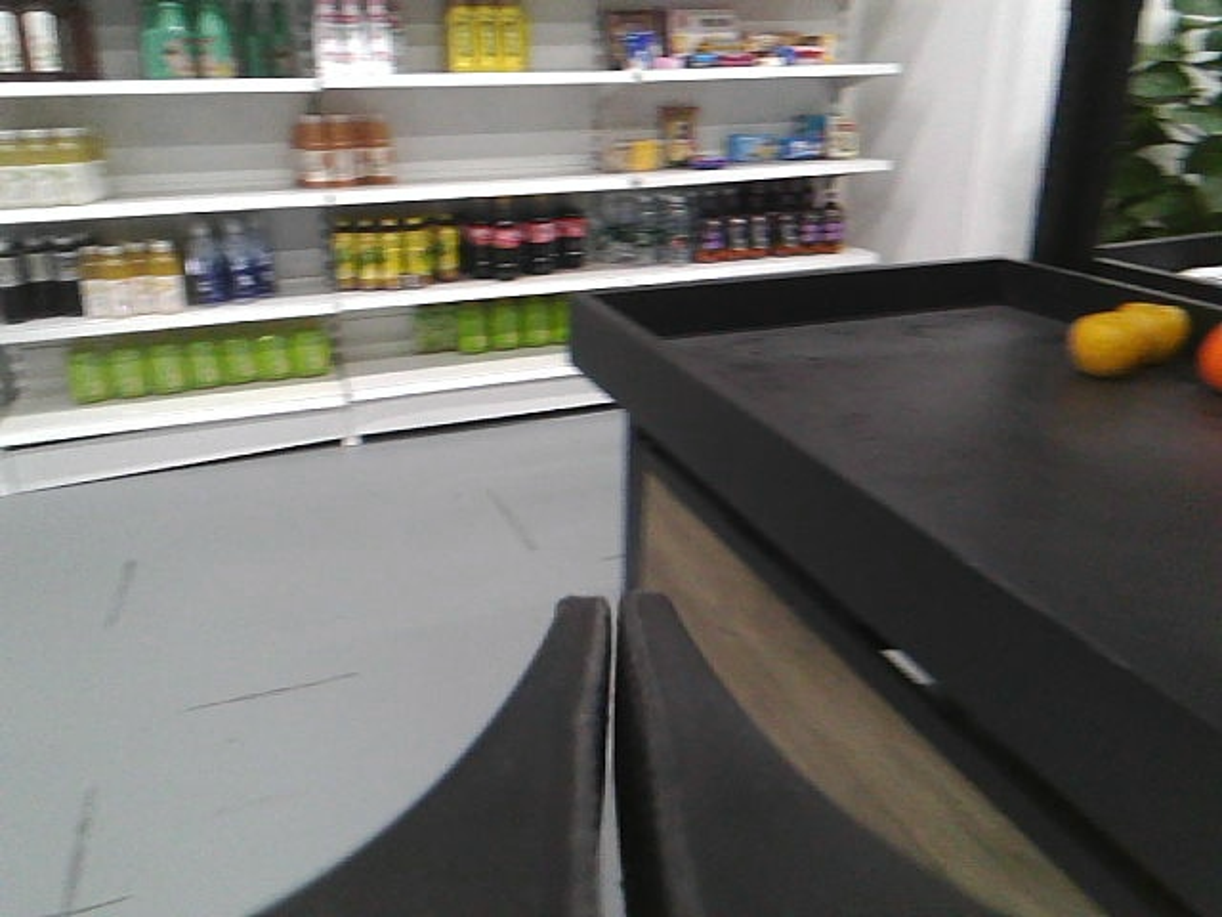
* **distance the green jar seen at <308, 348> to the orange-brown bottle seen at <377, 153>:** 60.5 cm.
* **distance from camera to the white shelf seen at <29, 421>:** 254.8 cm.
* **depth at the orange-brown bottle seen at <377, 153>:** 273.2 cm.
